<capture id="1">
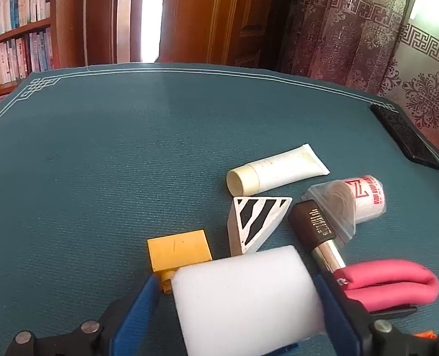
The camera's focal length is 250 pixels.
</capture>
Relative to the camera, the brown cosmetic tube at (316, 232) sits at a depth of 16 cm.
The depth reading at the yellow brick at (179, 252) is 13 cm.
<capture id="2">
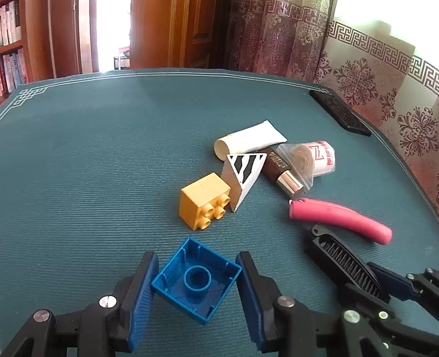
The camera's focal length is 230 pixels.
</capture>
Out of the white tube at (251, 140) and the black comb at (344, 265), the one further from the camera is the white tube.
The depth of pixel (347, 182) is 26 cm.
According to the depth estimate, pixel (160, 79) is 39 cm from the camera.
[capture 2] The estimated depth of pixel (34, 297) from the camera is 10 cm.
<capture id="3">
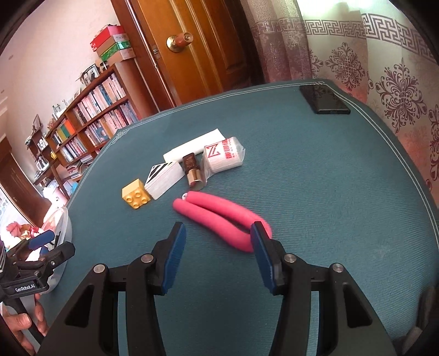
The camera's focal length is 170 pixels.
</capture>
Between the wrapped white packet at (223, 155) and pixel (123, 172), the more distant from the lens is pixel (123, 172).
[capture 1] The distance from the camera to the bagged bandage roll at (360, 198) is 16 cm.
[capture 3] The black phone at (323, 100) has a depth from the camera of 26 cm.
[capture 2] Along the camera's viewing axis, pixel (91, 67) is 111 cm out.
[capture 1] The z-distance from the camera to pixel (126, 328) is 7 cm.
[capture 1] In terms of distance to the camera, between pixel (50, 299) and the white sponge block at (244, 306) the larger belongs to pixel (50, 299).
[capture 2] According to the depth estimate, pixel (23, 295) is 10 cm from the camera.
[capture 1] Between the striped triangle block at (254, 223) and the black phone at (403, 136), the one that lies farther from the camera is the black phone.
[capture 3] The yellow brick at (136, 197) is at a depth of 22 cm.
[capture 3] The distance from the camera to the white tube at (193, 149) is 26 cm.
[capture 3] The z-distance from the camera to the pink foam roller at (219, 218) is 16 cm.
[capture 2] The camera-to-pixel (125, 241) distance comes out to 15 cm.
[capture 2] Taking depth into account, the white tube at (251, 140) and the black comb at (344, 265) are 15 cm apart.
